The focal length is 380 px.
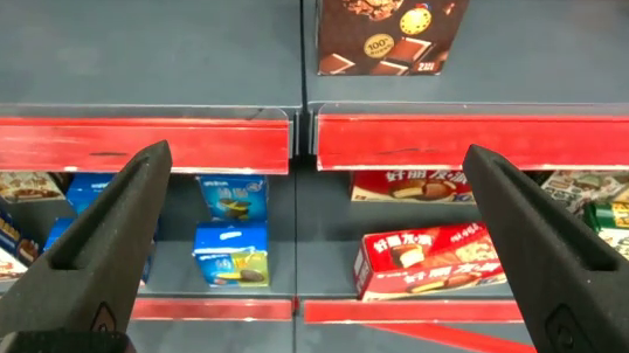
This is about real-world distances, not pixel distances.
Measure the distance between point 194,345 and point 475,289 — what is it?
52.2cm

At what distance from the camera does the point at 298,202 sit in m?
0.693

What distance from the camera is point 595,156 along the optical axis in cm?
28.0

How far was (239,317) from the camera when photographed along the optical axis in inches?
23.76

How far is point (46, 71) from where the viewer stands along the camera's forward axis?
0.269m

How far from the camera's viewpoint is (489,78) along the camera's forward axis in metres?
0.281

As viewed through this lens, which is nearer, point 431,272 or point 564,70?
point 564,70

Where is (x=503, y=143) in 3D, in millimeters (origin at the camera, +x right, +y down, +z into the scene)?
(131, -23, 272)

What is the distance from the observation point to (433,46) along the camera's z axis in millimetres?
257

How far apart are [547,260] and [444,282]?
0.523 metres

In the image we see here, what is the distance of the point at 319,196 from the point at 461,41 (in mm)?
436

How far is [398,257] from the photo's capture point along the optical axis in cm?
52.5

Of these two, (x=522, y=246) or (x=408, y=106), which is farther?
(x=408, y=106)

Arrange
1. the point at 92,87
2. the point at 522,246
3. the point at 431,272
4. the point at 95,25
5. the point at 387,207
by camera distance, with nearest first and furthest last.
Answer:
the point at 522,246, the point at 92,87, the point at 95,25, the point at 431,272, the point at 387,207

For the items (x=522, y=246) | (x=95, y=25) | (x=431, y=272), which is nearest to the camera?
(x=522, y=246)

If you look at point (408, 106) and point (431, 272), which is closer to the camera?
point (408, 106)

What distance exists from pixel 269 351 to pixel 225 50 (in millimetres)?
654

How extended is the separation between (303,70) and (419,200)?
46.7 centimetres

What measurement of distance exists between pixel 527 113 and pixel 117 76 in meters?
0.291

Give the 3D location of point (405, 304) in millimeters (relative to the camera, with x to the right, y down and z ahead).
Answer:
(139, 198, 603)

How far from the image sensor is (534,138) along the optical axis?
0.271 m

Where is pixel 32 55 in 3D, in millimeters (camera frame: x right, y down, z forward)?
(-220, -94, 281)

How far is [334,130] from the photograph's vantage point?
0.854 ft
